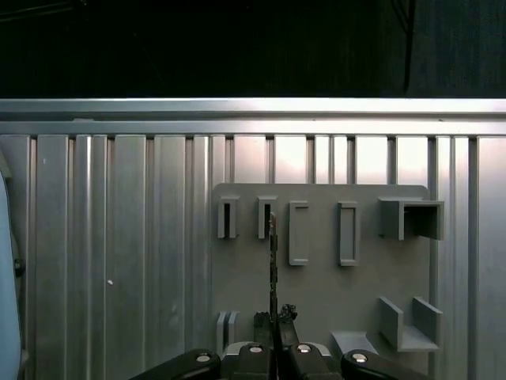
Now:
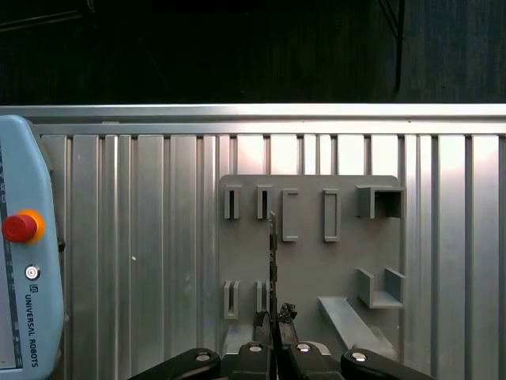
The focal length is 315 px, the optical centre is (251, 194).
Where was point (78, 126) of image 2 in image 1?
[44, 124]
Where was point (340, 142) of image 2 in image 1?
[358, 144]
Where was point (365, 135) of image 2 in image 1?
[389, 136]
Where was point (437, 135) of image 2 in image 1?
[476, 137]
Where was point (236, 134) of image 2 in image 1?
[233, 135]
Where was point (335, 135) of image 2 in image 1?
[353, 136]
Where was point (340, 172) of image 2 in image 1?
[358, 182]
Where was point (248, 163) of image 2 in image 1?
[247, 169]
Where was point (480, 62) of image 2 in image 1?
[494, 60]
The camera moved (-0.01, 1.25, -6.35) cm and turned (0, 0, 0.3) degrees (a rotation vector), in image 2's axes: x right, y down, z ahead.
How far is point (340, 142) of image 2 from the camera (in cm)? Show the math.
Same point in image 1: (358, 144)
Lens distortion: small
With the camera's turn undone = (358, 144) rotated by (0, 0, -0.3) degrees = (358, 143)
Parallax in x = 358 − 340 = 18 px
Pixels from centre = 358 − 251 = 107 px
Depth = (focal length × move right − pixels from centre × move ahead) ÷ parallax = (315 × (-0.01) − 107 × (-6.35)) ÷ 18 = (-3.15 − (-679.45)) ÷ 18 = 676.3 ÷ 18 = 37.6 cm
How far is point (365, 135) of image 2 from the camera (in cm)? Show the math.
Same point in image 1: (389, 136)
Lens distortion: small
With the camera's turn undone = (389, 136) rotated by (0, 0, -0.3) degrees = (389, 135)
Parallax in x = 389 − 365 = 24 px
Pixels from centre = 389 − 251 = 138 px
Depth = (focal length × move right − pixels from centre × move ahead) ÷ parallax = (315 × (-0.01) − 138 × (-6.35)) ÷ 24 = (-3.15 − (-876.3)) ÷ 24 = 873.15 ÷ 24 = 36.4 cm
